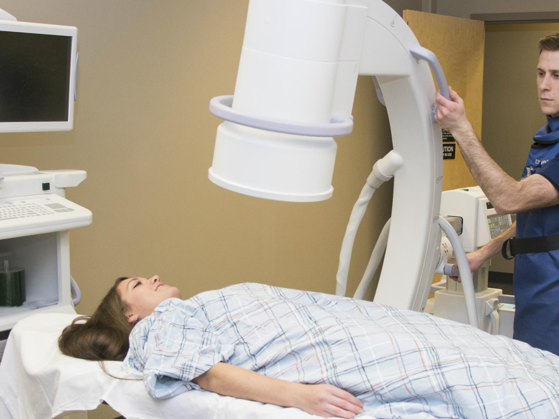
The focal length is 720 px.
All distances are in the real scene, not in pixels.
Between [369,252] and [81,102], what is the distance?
92.2 inches

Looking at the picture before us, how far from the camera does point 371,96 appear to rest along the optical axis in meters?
4.25

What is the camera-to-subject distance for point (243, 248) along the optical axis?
3376mm

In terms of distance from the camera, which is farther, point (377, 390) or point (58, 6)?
point (58, 6)

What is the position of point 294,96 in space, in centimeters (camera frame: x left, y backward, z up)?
(-2, -102, 16)

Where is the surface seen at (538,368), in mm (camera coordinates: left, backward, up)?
(-621, -1701, -380)

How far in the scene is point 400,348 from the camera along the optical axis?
1612 millimetres

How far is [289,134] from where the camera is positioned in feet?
3.34

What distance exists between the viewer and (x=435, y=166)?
5.82 feet

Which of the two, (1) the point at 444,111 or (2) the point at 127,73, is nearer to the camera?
(1) the point at 444,111

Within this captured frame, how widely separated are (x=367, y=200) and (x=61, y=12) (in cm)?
131

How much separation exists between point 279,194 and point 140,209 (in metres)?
1.92

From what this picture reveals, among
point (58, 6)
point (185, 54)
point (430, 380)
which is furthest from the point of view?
point (185, 54)

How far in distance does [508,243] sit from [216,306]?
35.7 inches

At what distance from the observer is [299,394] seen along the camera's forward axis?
60.3 inches

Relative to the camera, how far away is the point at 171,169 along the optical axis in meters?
2.97

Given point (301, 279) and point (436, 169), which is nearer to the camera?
point (436, 169)

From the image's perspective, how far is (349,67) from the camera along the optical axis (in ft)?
3.74

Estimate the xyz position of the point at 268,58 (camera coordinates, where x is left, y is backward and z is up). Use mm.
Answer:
(15, -1018, 215)

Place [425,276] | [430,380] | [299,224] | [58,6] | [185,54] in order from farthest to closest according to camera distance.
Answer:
[299,224] > [185,54] > [58,6] > [425,276] > [430,380]

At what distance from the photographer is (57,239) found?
205 cm

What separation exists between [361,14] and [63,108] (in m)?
1.31

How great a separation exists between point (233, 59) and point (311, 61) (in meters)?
2.29
